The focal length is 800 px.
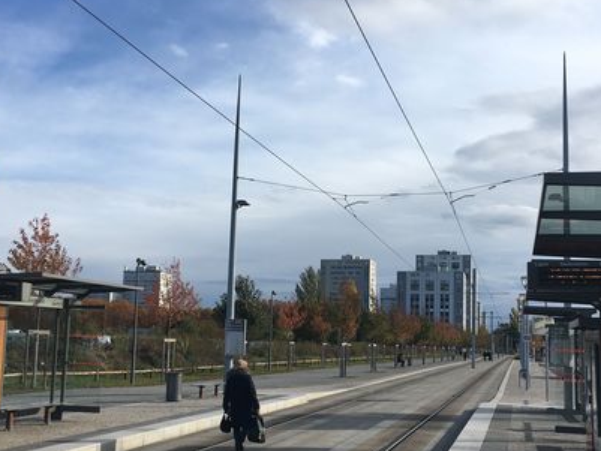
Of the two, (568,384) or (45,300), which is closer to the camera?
(45,300)

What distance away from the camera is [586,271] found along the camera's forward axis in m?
7.90

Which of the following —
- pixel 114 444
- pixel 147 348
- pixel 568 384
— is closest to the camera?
pixel 114 444

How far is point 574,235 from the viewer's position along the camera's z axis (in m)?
6.91

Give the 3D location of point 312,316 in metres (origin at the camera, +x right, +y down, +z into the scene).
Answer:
(1.02, 7.75, 67.13)

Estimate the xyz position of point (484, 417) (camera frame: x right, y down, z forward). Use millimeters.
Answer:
(4670, 4860, 19910)

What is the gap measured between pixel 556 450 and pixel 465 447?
1.57 meters

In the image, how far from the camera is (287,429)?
17.4 metres

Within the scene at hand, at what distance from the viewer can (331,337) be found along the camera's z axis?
72.3 m

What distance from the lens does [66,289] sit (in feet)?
55.9

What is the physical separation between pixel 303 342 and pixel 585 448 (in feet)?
172

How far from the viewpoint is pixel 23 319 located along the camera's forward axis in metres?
34.8

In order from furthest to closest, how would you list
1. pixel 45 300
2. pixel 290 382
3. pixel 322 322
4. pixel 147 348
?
pixel 322 322, pixel 147 348, pixel 290 382, pixel 45 300

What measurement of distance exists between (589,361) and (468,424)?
8003 millimetres

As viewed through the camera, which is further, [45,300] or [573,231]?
[45,300]

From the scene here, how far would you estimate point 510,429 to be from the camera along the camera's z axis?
17174mm

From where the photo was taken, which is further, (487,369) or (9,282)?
(487,369)

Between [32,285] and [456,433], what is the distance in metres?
9.42

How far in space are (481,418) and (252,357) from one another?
34.6 metres

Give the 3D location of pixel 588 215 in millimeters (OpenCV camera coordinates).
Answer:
(2252, -81, 6194)

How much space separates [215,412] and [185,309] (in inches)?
918

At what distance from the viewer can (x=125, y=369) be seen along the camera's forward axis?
3808cm

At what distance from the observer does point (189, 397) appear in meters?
24.1
